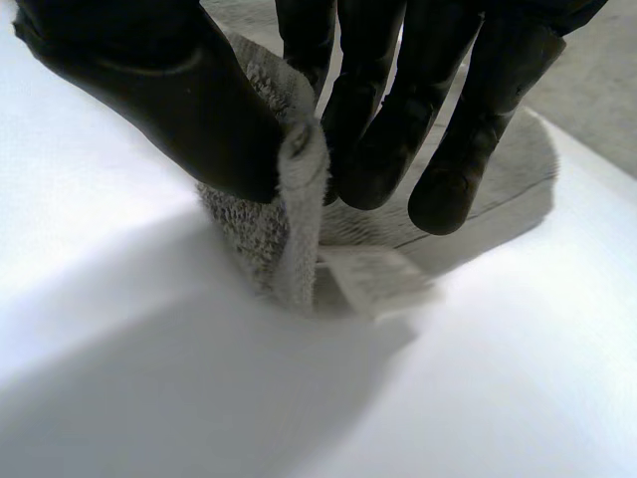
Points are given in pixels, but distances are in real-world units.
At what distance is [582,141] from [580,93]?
68mm

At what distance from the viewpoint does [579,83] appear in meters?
0.545

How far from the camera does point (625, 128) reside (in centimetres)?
52.9

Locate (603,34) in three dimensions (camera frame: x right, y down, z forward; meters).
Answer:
(0.381, -0.266, 0.513)

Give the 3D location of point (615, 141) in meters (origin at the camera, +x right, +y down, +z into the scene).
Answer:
(0.418, -0.131, 0.540)

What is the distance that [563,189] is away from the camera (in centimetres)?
43.7

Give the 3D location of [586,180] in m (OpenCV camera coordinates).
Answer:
(0.331, -0.067, 0.473)

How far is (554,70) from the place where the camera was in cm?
55.7

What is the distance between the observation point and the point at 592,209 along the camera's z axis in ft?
1.395

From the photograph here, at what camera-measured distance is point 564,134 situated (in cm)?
56.0

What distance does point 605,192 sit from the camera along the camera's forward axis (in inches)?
18.49

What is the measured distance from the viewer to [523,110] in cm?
57.5

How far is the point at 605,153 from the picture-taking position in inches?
21.63
